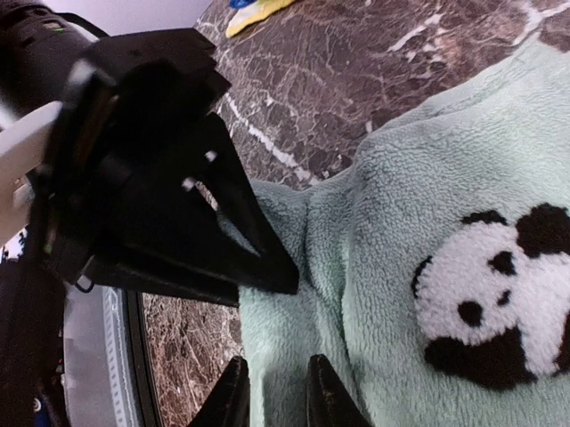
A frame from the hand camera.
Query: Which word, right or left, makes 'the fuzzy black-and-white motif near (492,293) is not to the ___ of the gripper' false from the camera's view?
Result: right
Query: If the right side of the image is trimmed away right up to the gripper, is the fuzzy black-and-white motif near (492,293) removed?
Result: yes
